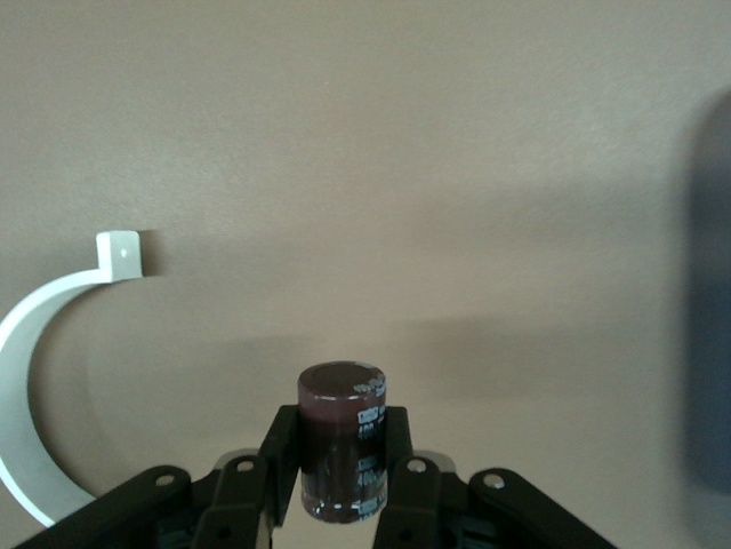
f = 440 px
What distance is the spot at (612, 379) from the camera at, in millimetres?
=> Around 240 mm.
Measure how far the capacitor located at (340, 440) and the spot at (313, 381) are from each other. Measure in millimetres.
=> It's about 21 mm.
Depth-wise, which is further back, the capacitor located at (340, 440) or the spot at (633, 140)?
=> That's the spot at (633, 140).
What depth would a depth sensor at the camera report for the spot at (313, 381), in millimetres?
=> Somewhere near 146 mm.
What distance is the spot at (359, 119) from the camera at, in millimetres?
=> 223 mm or so.
For this image, determine the depth of the spot at (714, 277). Measure in millimetres.
=> Roughly 228 mm.
Report the point-to-point distance between the spot at (612, 379) and the spot at (714, 277). Measure in millimetres.
=> Around 73 mm, point to point.
How far is the spot at (359, 119) from the spot at (633, 140), in millimetres?
=> Best guess: 137 mm.
